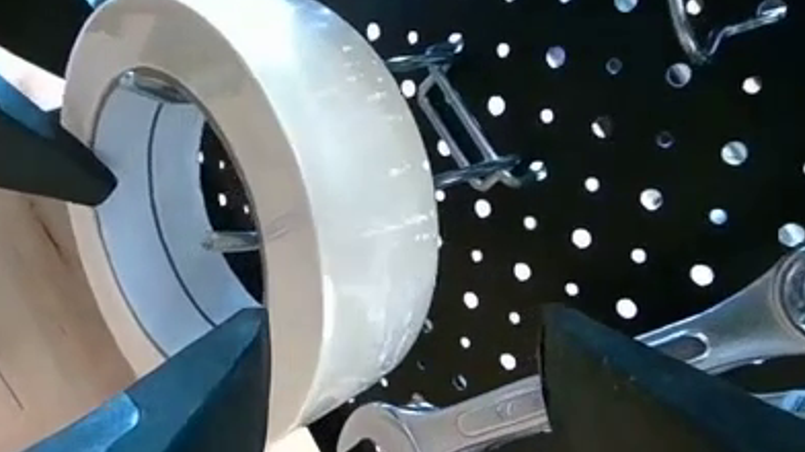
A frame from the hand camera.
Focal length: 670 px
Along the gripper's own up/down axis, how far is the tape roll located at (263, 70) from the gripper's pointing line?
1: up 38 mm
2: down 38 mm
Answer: 1
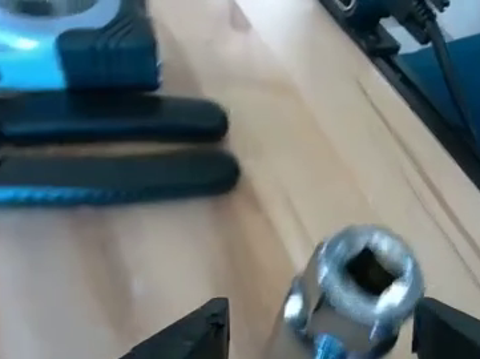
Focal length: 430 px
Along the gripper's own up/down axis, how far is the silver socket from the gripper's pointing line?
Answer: up 16 mm
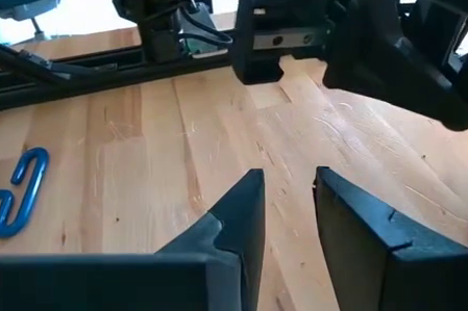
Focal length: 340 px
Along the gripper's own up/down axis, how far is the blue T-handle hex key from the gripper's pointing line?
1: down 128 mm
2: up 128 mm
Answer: 1
